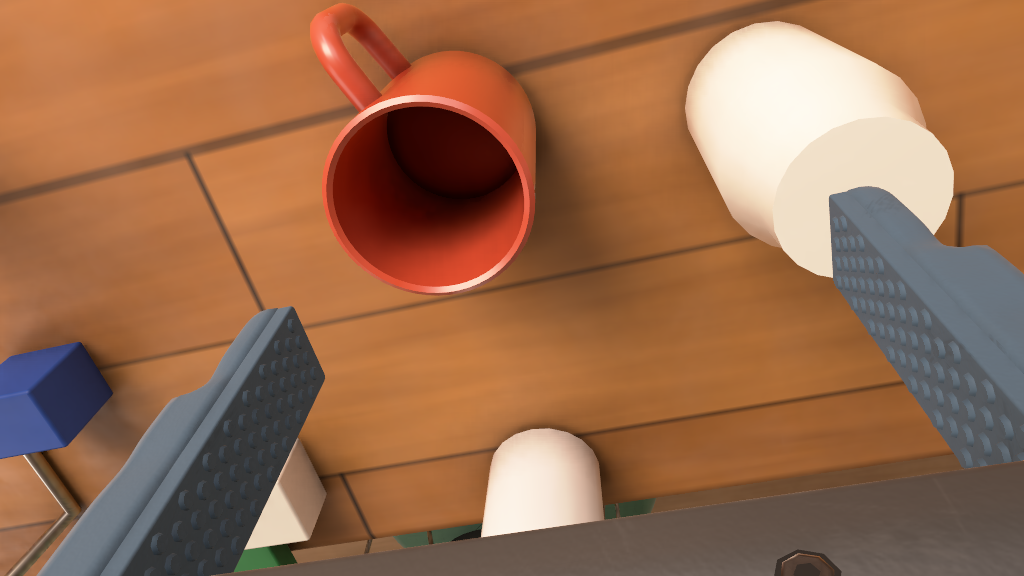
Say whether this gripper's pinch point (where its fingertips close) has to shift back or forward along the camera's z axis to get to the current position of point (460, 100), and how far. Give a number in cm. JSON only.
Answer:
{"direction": "forward", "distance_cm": 10.2}

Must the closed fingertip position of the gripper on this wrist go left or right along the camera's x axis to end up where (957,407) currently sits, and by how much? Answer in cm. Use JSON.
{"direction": "right", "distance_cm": 5.1}

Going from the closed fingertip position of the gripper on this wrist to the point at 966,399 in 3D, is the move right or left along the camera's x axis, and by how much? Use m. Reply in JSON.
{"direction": "right", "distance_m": 0.050}

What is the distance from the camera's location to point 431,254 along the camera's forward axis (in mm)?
312

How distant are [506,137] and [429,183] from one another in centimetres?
11.3

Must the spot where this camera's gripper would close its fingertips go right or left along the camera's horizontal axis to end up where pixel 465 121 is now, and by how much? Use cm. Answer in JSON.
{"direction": "left", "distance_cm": 3.1}

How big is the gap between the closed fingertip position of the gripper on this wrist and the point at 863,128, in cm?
12.4

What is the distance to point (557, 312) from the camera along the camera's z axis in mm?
401

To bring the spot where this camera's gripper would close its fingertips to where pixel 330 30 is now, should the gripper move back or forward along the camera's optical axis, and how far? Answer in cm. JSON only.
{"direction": "forward", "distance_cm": 10.9}

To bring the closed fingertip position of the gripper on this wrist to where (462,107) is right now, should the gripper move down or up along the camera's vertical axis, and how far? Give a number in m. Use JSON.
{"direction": "up", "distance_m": 0.064}

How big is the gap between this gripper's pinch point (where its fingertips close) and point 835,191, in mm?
120

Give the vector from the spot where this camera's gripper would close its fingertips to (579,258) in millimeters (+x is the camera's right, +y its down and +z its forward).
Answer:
(27, -17, 232)

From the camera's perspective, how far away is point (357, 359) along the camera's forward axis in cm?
42.4

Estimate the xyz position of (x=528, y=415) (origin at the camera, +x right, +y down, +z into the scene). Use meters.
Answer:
(0.010, 0.077, 0.437)

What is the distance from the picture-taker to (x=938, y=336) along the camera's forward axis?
100 mm

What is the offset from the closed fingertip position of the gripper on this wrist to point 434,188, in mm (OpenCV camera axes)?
(-48, -51, 211)

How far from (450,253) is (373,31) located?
0.324ft

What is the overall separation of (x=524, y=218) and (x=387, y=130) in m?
0.114

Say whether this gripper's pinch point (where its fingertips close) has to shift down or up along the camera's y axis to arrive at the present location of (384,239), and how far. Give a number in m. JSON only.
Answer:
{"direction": "up", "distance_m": 0.022}

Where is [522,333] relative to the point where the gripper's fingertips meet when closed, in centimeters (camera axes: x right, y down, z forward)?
(-0.3, 2.4, 25.6)
